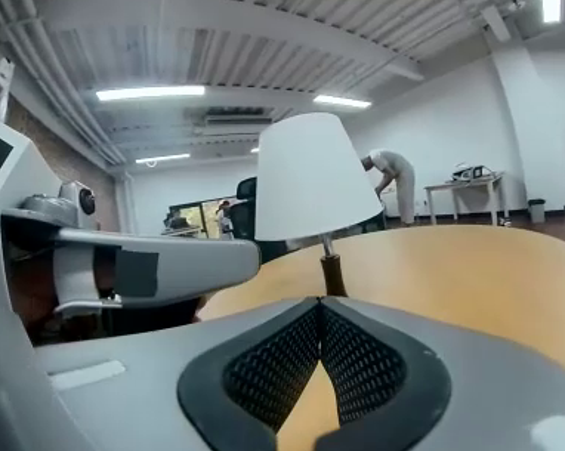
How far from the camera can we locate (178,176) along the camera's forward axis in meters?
4.982

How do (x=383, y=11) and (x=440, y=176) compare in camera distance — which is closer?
(x=383, y=11)

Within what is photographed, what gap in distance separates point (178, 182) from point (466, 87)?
612.4 centimetres

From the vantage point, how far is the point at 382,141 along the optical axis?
4.198 meters

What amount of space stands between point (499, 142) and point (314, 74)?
10.797ft

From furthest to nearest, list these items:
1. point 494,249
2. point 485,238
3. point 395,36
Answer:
point 395,36
point 485,238
point 494,249

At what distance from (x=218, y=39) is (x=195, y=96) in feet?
3.847

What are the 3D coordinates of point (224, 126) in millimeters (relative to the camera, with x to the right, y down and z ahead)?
(-1214, -1930, 4137)

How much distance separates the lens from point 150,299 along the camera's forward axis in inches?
3.97

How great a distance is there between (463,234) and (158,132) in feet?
16.029

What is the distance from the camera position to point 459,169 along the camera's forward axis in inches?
95.83

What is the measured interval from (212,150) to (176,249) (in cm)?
552.6

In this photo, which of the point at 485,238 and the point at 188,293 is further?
the point at 485,238

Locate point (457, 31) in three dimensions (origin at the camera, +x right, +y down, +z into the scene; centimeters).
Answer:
(253.3, -281.4, 186.3)

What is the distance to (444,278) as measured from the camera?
0.432 meters

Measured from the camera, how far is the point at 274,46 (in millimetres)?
2372

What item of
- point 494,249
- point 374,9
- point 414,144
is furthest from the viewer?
point 414,144

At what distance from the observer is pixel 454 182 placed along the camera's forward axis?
100.02 inches

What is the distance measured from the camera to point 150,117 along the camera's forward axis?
3645 millimetres

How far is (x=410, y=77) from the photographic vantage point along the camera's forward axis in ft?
9.492

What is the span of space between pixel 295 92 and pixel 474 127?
3284 mm

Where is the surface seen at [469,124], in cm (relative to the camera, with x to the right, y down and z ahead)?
(302.2, -155.5, 257.9)

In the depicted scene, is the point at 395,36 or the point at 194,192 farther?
the point at 194,192
